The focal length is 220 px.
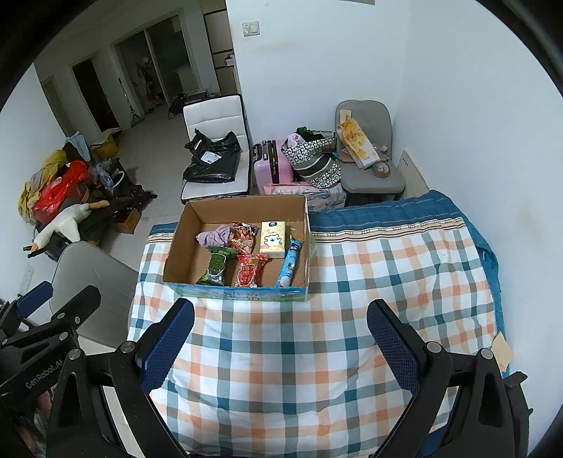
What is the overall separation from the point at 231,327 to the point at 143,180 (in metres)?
2.288

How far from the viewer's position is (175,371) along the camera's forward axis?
1.317ft

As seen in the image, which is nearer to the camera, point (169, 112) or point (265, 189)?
point (265, 189)

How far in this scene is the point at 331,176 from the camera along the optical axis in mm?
1185

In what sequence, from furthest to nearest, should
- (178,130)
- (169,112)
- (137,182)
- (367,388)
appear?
(169,112) → (178,130) → (137,182) → (367,388)

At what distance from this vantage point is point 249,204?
0.577 m

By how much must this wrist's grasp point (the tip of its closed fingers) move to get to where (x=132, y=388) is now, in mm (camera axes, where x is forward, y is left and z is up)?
(-86, 47, -10)

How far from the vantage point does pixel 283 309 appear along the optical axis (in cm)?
49.0

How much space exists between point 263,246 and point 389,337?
0.466 m

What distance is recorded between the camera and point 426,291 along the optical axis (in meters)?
0.460

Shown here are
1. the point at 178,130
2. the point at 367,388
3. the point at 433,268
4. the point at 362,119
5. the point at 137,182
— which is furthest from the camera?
the point at 178,130

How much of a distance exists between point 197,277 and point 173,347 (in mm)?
508

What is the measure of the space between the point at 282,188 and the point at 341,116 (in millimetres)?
574

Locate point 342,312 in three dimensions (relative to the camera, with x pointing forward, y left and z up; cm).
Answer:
(47.5, -14.8, -17.3)

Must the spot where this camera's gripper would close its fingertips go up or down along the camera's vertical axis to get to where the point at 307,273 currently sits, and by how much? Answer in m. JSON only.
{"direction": "down", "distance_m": 0.037}

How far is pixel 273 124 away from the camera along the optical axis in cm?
125.7

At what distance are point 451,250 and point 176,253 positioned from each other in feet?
2.590

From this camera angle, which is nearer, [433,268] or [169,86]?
[433,268]

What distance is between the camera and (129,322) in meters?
0.776

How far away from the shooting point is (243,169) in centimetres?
125.7

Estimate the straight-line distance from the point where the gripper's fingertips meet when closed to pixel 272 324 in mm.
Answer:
378

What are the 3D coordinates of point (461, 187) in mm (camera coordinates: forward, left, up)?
(635, -740, 206)

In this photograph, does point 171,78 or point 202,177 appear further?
point 171,78

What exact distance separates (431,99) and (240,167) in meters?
1.152

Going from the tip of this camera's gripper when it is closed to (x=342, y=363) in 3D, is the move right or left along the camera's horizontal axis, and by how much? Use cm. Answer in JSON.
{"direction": "right", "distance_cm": 13.9}

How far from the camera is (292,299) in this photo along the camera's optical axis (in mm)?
488

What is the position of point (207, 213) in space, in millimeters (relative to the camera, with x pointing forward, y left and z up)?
(611, 212, 74)
